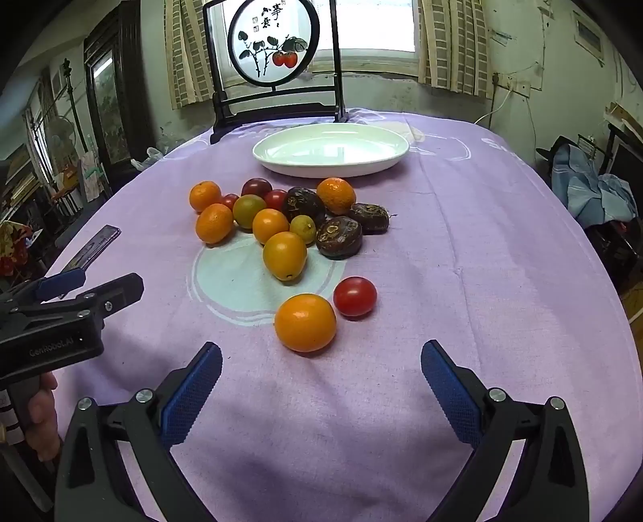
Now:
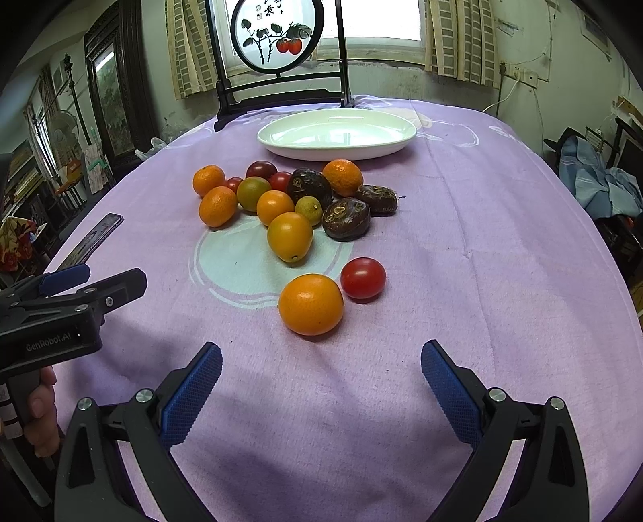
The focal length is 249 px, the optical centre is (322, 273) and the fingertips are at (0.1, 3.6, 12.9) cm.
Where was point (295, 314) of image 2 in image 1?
[290, 331]
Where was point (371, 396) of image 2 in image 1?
[363, 408]
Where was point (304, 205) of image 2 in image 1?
[298, 224]
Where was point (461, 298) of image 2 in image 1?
[450, 314]
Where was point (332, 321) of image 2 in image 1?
[325, 338]
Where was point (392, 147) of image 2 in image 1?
[385, 163]
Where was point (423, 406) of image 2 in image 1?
[413, 417]
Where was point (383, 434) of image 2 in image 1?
[375, 444]
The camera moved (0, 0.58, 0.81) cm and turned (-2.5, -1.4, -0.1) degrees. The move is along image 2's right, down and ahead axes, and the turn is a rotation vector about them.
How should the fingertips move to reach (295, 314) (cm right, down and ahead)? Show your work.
In image 1: (290, 331)
Lens distortion: small
With the camera's turn undone = (290, 331) rotated by (2.5, 1.4, 0.1) degrees = (296, 319)
Disparity in y = 319 - 314 = 5 px, too small to triangulate
Depth ≈ 14.0 cm
Right of the camera = (x - centre x) * depth / focal length = (295 - 322) * 14.0 / 249 = -1.5 cm
Down from the camera = (y - centre y) * depth / focal length = (314 - 273) * 14.0 / 249 = 2.3 cm
Offset = (right, down, depth) - fingertips = (-1.5, 2.3, 14.0) - (0.1, 3.6, 12.9) = (-1.6, -1.3, 1.1) cm
Would the fingertips close on that exact spot? maybe
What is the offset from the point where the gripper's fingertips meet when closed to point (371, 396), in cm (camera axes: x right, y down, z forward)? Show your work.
In image 1: (363, 408)
Lens distortion: too large to triangulate
Depth ≈ 12.7 cm
Right of the camera ≈ 2.8 cm
Down from the camera ≈ 7.0 cm
Offset = (right, down, depth) - fingertips = (2.8, 7.0, 12.7) - (0.1, 3.6, 12.9) = (2.7, 3.4, -0.2) cm
Would the fingertips close on that exact spot? no
